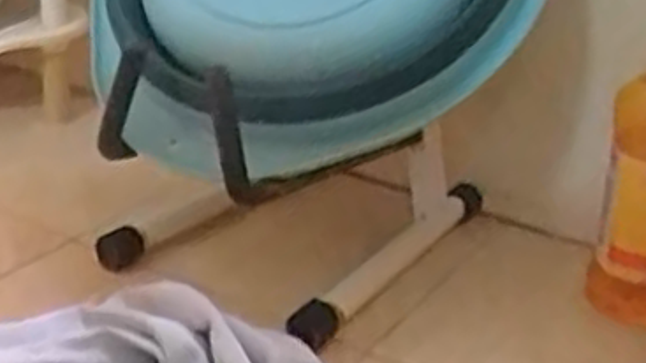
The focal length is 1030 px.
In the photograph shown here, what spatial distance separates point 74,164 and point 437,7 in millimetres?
518

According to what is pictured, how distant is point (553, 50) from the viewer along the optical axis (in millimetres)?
913

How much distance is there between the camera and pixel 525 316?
0.851 m

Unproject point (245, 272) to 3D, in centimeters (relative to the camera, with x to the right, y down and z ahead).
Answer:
(-7.4, 8.6, 99.0)

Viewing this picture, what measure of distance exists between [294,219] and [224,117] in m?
0.319

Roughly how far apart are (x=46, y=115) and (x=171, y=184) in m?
0.180

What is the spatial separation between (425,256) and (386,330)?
11.0 centimetres

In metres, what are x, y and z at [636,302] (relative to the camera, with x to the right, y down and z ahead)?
(0.254, 0.098, 0.836)

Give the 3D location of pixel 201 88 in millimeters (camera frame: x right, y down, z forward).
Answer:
(-87, -66, 738)

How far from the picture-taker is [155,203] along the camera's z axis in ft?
3.557

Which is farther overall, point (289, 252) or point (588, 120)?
point (289, 252)

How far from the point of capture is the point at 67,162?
1.133 m

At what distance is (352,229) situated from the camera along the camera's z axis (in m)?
0.962

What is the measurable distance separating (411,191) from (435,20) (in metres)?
0.221

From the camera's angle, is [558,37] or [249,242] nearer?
[558,37]

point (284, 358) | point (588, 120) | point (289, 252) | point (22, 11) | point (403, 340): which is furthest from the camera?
point (22, 11)

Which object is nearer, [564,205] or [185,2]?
[185,2]

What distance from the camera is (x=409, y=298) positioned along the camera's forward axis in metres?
0.851

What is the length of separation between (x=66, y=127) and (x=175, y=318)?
0.554m

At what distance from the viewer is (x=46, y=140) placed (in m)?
1.151

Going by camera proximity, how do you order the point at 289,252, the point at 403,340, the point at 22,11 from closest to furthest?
1. the point at 403,340
2. the point at 289,252
3. the point at 22,11

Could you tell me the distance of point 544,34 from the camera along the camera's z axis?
916 mm

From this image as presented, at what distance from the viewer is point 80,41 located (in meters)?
1.128
